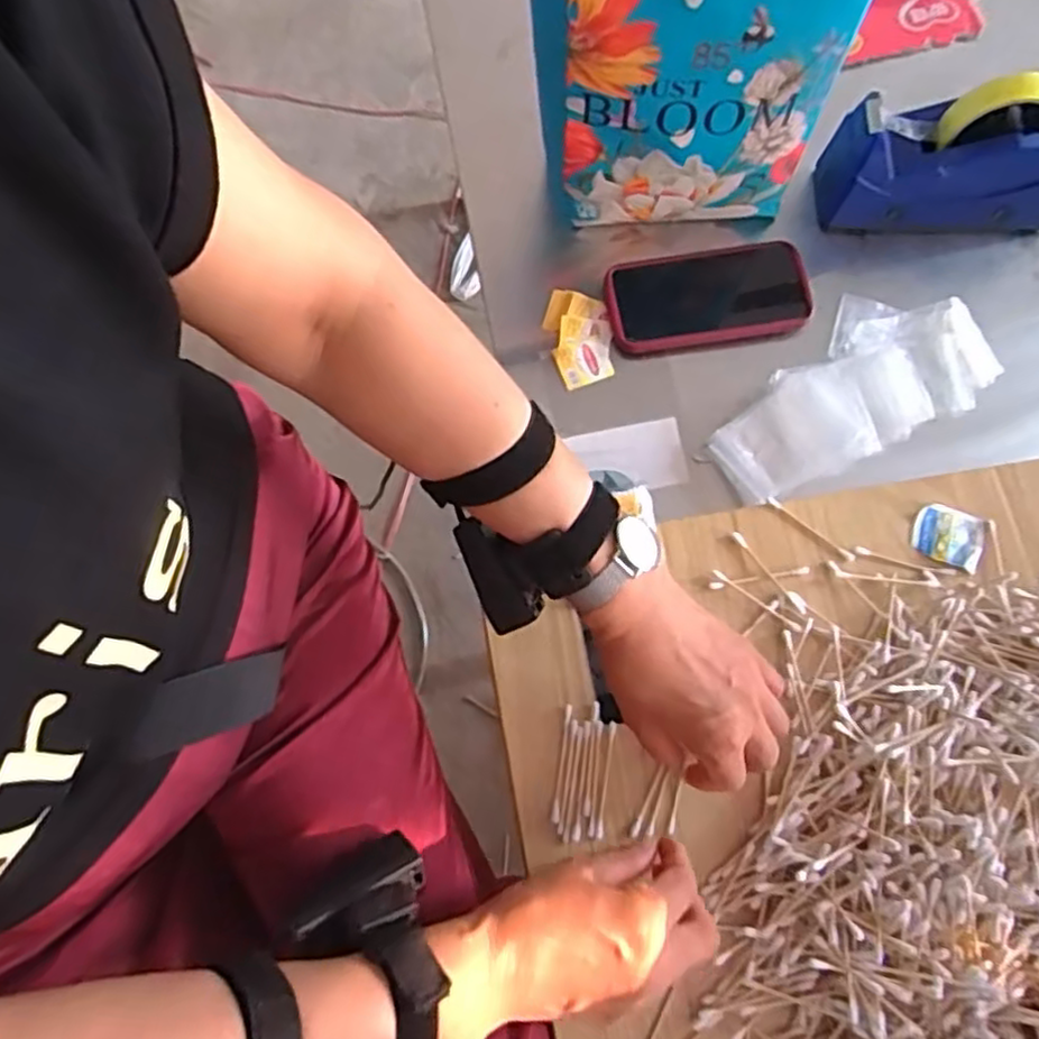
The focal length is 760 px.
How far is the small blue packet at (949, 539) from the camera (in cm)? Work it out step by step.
Opposite edges: (911, 525), (984, 549)
Real size ≈ 5.5 cm
Size in pixels = sqrt((984 - 911)^2 + (549 - 525)^2) = 77 px
Distance = focal length * real size / size in pixels = 760 * 5.5 / 77 = 54.3 cm
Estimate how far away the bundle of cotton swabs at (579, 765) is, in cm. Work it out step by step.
Opposite edges: (594, 703), (577, 845)
Real size ≈ 9.3 cm
Size in pixels = sqrt((594 - 577)^2 + (845 - 703)^2) = 143 px
Distance = focal length * real size / size in pixels = 760 * 9.3 / 143 = 49.4 cm
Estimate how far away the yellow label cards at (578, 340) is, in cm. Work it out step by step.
Opposite edges: (560, 289), (591, 384)
Real size ≈ 8.7 cm
Size in pixels = sqrt((591 - 560)^2 + (384 - 289)^2) = 100 px
Distance = focal length * real size / size in pixels = 760 * 8.7 / 100 = 66.1 cm
